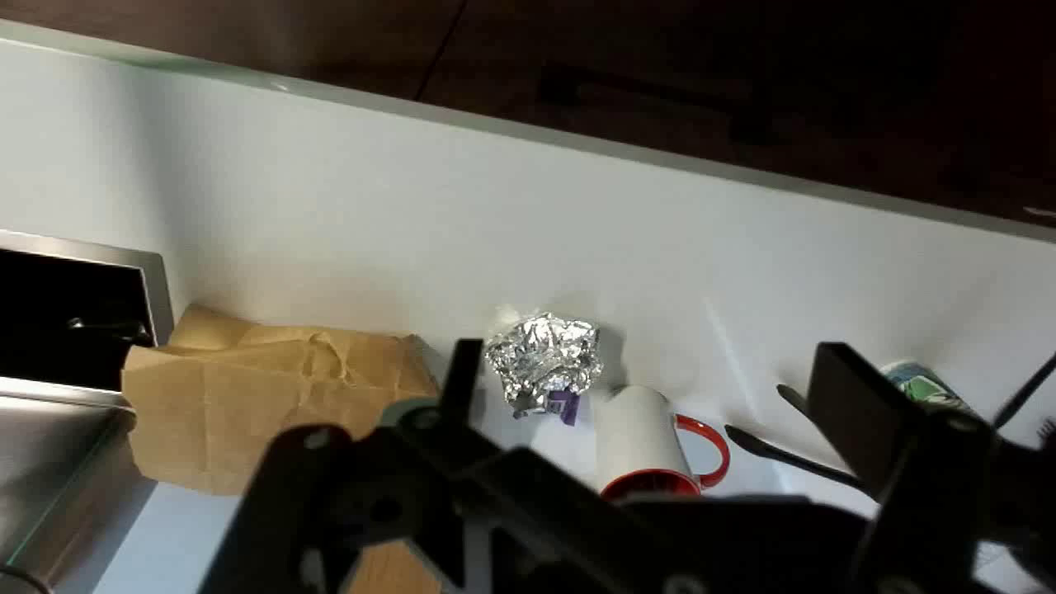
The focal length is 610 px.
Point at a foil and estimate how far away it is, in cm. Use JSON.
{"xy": [544, 357], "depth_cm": 53.1}
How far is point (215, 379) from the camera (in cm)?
47.3
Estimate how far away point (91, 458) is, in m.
0.56
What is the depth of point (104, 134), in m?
0.44
